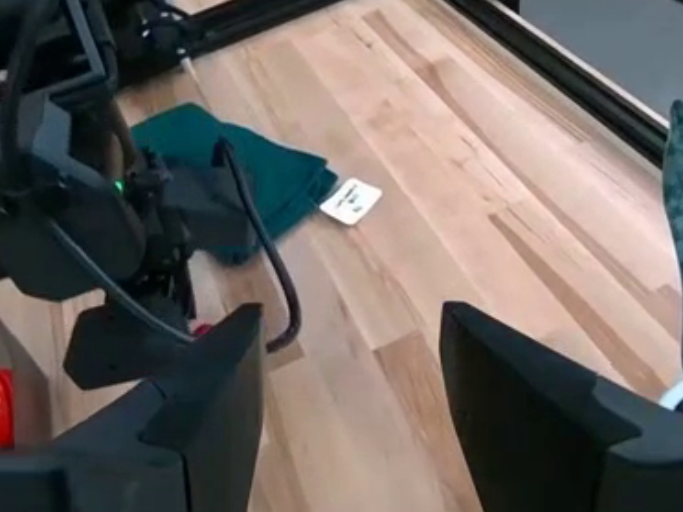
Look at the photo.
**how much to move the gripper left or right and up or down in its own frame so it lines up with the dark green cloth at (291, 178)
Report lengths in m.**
left: 0.025, down: 0.096

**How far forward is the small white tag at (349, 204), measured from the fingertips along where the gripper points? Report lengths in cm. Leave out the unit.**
39.6

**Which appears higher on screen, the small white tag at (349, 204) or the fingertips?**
The small white tag at (349, 204)

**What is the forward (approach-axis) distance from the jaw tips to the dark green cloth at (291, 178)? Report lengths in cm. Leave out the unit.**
42.1

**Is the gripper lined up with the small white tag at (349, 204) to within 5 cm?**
No

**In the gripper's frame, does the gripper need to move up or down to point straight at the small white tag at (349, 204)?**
down

